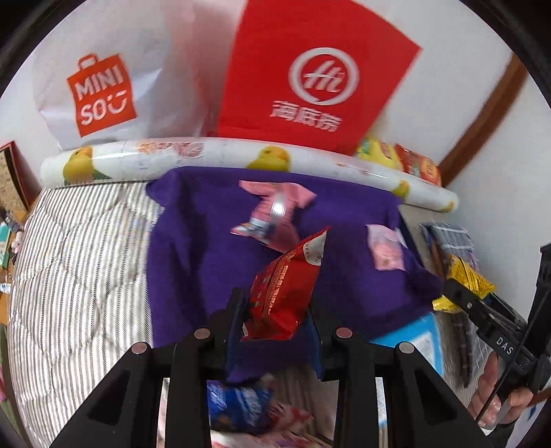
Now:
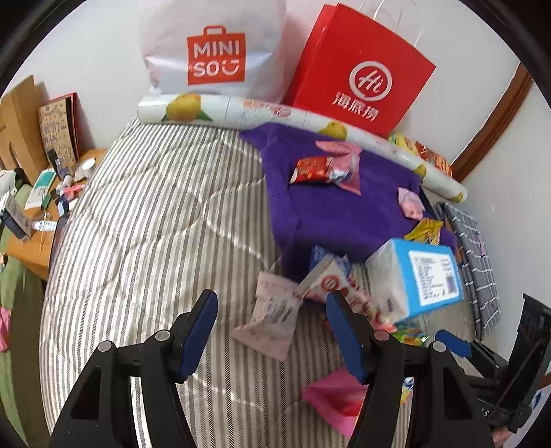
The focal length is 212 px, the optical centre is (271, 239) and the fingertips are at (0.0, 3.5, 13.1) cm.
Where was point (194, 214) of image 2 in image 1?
[94, 322]
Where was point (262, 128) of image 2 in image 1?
[166, 178]
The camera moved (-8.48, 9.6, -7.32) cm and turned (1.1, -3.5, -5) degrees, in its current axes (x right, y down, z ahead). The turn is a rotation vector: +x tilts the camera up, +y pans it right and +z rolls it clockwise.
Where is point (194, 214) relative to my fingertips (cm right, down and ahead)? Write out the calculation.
In image 1: (94, 322)
Lens distortion: too large to triangulate
Depth: about 22.1 cm
Right of the camera: about -8.6 cm
Down from the camera: about -2.7 cm
From the fingertips = (right, down, depth) - fingertips = (-8.6, -2.7, 22.1) - (0.0, 3.5, 13.1) = (-8.6, -6.2, 9.0) cm
Between the fingers? no
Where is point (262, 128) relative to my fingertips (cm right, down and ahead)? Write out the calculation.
In image 1: (166, 178)
Lens distortion: too large to triangulate
Depth: about 28.9 cm
Right of the camera: about -1.4 cm
Down from the camera: about -16.7 cm
From the fingertips = (right, down, depth) - fingertips = (-1.4, -16.7, 28.9) - (0.0, 3.5, 13.1) = (-1.4, -20.2, 15.8) cm
Between the fingers? no
